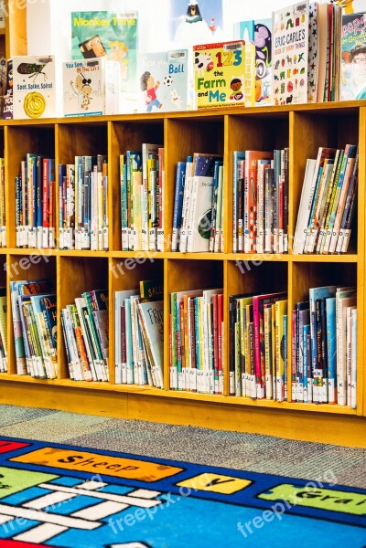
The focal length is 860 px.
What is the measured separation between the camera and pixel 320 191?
2.95 meters

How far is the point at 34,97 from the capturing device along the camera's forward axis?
11.8 ft

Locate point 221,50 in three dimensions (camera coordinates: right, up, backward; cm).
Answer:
(14, 83, -319)

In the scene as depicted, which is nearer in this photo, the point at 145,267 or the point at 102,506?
the point at 102,506

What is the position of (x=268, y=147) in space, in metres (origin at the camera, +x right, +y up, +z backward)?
(0.33, 0.49, -3.35)

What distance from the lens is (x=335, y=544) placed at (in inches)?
78.8

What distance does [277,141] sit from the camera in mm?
3361

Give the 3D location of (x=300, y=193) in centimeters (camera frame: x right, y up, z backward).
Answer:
(41, 28, -301)

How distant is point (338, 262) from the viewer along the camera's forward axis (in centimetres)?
309

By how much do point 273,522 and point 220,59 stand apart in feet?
5.77

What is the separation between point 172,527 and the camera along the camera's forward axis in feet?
7.02

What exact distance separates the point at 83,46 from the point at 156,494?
8.14 ft

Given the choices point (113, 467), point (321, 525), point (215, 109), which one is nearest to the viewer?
point (321, 525)

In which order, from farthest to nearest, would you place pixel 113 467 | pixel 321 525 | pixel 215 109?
pixel 215 109 > pixel 113 467 > pixel 321 525

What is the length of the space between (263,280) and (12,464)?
1212 millimetres

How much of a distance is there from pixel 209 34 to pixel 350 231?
1419 millimetres

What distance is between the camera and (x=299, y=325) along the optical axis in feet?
9.72

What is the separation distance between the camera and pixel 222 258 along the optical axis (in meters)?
3.11

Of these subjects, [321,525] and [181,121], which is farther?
[181,121]

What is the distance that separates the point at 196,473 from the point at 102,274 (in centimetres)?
131

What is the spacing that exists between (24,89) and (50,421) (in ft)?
4.55

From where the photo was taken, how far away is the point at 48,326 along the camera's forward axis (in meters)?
3.51

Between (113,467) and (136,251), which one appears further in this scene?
(136,251)
